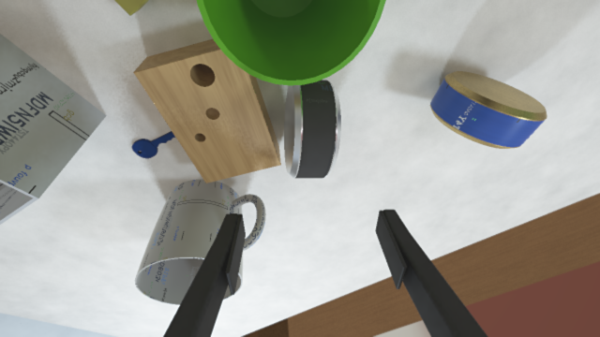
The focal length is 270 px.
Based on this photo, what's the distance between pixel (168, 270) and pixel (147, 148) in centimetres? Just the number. 14.1
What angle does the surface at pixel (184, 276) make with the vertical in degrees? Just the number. 2
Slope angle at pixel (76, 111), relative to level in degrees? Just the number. 90
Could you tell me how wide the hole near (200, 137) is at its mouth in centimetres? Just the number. 0.9
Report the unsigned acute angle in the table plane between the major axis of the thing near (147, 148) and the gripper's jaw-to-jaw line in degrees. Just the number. 24
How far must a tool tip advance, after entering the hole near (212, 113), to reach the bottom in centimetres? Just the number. 0.6
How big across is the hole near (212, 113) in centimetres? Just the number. 1.1
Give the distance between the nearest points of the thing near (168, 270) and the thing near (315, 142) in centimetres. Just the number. 5.5
